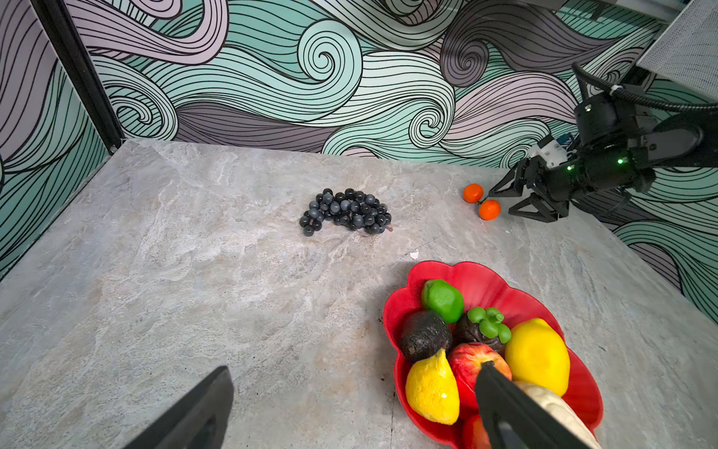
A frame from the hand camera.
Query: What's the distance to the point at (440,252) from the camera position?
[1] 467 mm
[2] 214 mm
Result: [1]
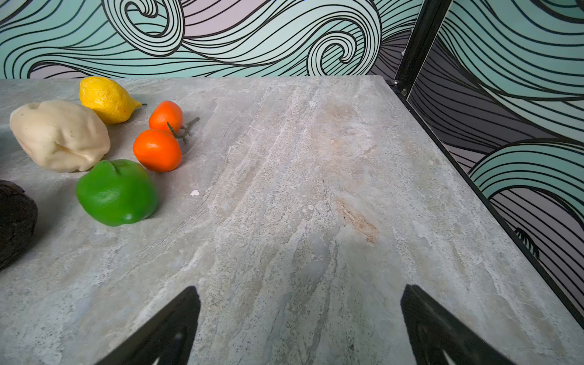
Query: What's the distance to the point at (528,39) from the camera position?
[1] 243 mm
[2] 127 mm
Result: [1]
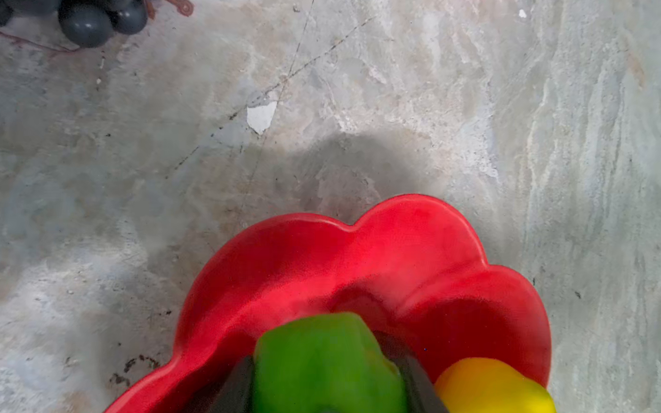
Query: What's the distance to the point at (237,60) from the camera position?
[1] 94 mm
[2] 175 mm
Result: [2]
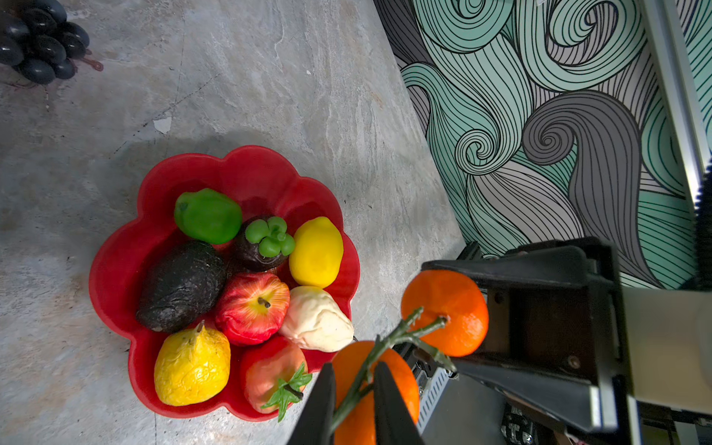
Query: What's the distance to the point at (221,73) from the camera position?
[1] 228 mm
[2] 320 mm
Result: [2]
